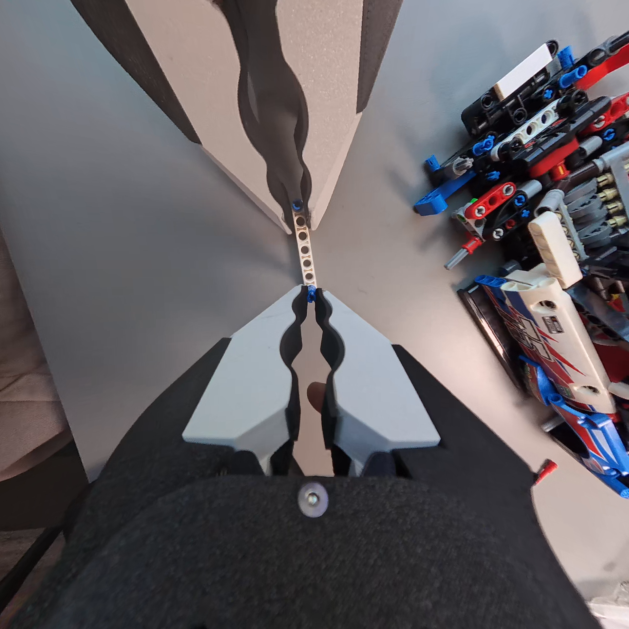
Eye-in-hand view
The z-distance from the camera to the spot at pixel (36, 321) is 6.5 in.
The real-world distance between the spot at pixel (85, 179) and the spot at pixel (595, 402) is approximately 12.4 in.
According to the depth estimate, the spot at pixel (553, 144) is 4.8 in from the camera.
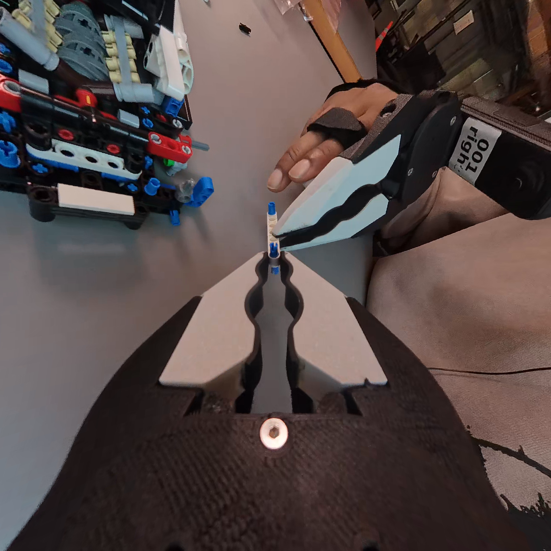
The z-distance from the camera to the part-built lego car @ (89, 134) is 3.8 in.
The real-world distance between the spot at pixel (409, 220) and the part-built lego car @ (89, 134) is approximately 14.6 in.
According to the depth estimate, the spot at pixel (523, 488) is 6.2 in from the camera.
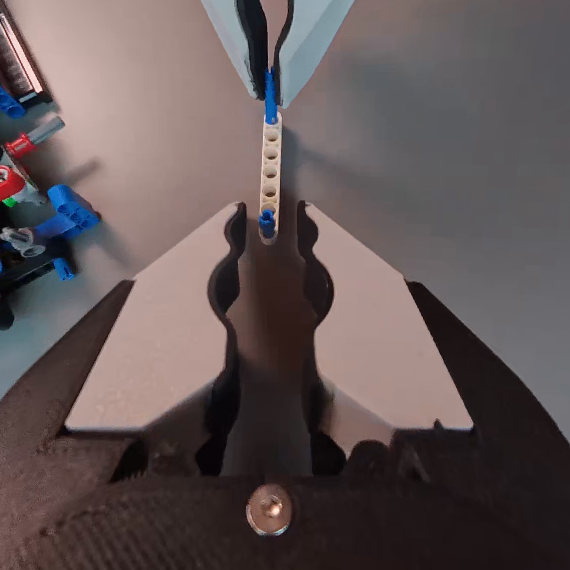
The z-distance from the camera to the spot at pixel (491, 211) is 6.1 in.
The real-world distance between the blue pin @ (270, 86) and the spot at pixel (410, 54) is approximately 3.0 in.
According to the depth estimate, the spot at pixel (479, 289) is 5.9 in from the camera.
